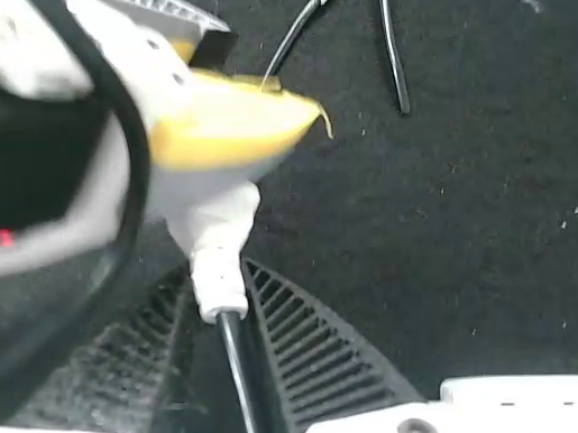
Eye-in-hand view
Give me the depth of the surface at (x=283, y=126). (in mm) A rough figure will do. Write numbers in words.
One hundred seventeen millimetres.
Give me the depth of the surface at (x=360, y=189). (in mm) A rough figure will do. Write numbers in words.
Two hundred thirty-one millimetres.
Give me the depth of the socket at (x=213, y=223). (in mm) A rough figure will do. Write numbers in words.
One hundred nineteen millimetres.
Give me the depth of the surface at (x=305, y=61). (in mm) A rough figure will do. Write numbers in words.
Two hundred fifty millimetres.
